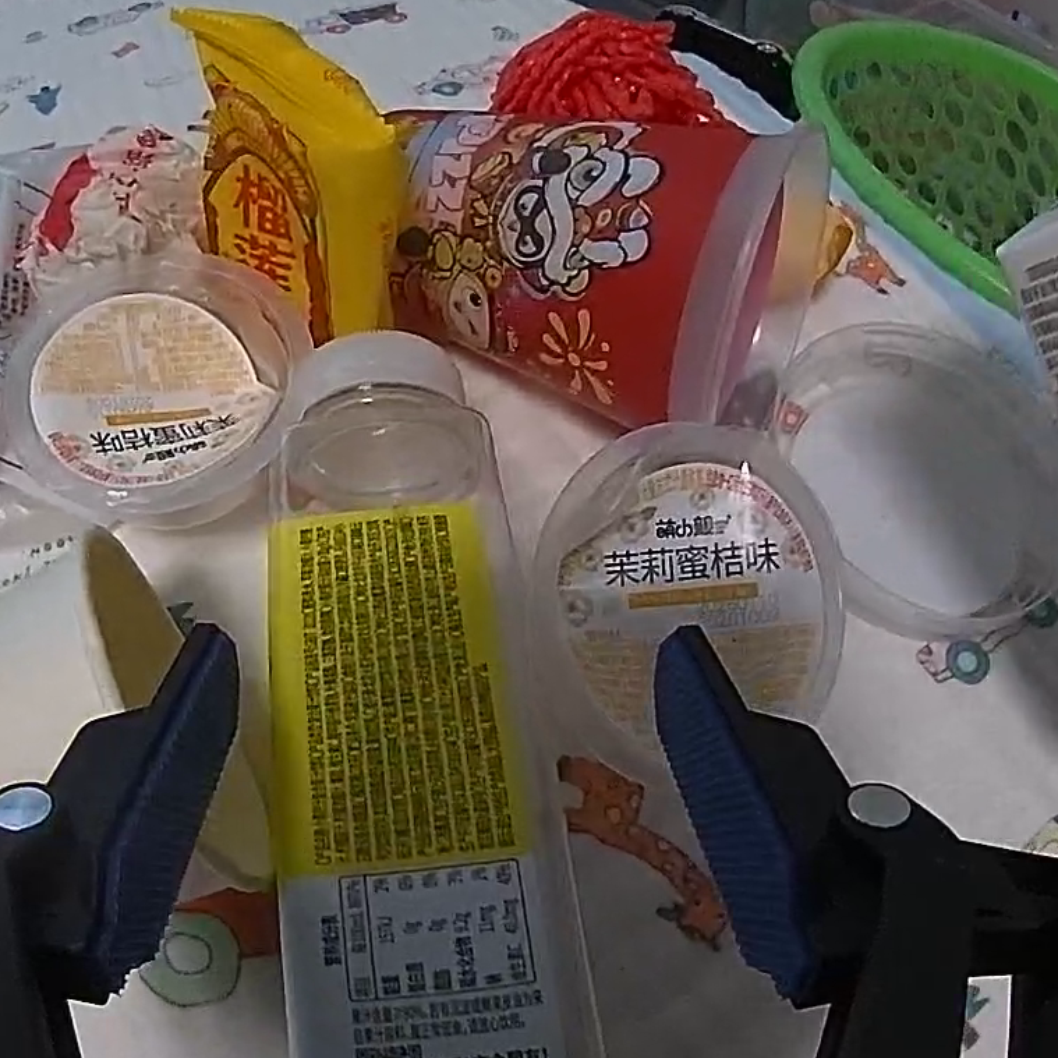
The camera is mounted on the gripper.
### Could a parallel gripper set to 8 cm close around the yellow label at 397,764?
Yes.

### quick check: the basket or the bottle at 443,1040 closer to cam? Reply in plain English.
From the camera's viewpoint, the closer of the basket and the bottle at 443,1040 is the bottle.

